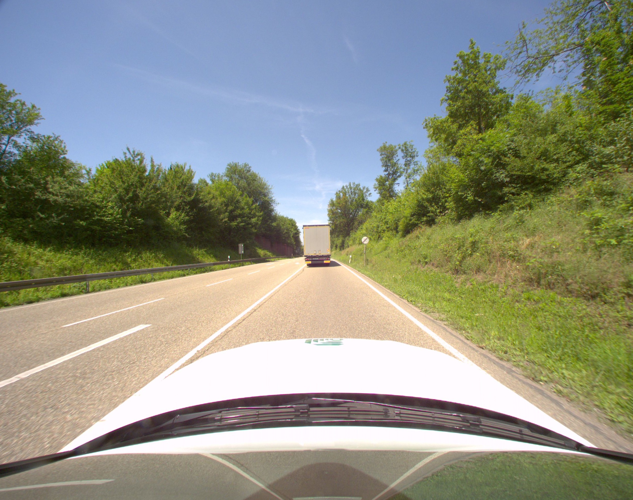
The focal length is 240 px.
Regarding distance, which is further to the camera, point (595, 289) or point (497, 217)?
point (497, 217)

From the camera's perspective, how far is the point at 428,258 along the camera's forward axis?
11.0 m

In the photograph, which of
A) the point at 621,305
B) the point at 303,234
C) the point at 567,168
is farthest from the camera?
the point at 303,234

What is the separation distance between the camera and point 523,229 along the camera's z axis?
7.43 meters

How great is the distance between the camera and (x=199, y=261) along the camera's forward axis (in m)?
23.7

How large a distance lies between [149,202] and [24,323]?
46.1 ft

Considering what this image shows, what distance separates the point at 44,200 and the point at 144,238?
719cm

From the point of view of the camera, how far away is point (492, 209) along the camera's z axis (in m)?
10.4

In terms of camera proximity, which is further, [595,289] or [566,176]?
[566,176]

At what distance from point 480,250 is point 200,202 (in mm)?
26971

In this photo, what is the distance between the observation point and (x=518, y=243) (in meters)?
7.06

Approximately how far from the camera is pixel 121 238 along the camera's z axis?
53.4 ft

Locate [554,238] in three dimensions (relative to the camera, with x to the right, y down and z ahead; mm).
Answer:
(5753, -236, 5842)

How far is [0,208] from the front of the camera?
437 inches

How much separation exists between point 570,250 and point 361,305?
5.00 metres

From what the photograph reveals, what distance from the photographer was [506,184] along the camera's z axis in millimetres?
9466

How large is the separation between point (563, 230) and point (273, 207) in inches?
2471

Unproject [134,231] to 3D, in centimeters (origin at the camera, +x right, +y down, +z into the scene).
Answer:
(-1447, -129, 1837)

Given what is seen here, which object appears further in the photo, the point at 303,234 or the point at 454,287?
the point at 303,234

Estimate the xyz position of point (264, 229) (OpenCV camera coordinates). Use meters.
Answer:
(-13.63, -4.47, 57.37)

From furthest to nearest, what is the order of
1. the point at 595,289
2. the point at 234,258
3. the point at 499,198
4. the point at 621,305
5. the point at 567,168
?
the point at 234,258 > the point at 499,198 > the point at 567,168 > the point at 595,289 > the point at 621,305

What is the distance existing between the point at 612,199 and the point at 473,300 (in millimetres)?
4197

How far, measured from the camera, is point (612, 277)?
4.38m
